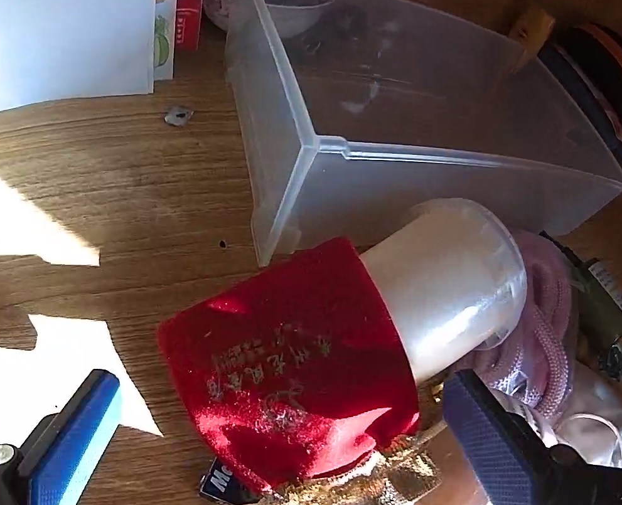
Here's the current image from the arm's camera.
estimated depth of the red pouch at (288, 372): 11.2 cm
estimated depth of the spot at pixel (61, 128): 18.1 cm
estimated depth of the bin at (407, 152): 12.7 cm
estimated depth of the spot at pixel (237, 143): 20.8 cm
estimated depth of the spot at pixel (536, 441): 6.8 cm
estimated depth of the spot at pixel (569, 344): 17.7 cm
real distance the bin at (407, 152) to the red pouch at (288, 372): 8.2 cm
